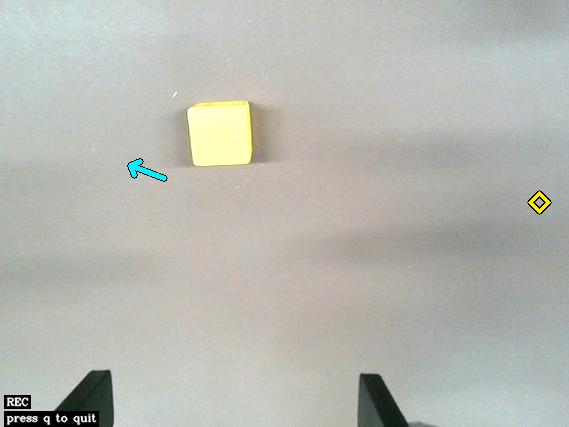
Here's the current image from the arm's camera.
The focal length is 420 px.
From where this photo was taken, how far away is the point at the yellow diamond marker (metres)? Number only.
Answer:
0.437
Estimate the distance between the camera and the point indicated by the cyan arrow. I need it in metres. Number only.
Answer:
0.411
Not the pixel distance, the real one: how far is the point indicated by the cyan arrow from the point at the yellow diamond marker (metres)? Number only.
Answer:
0.415
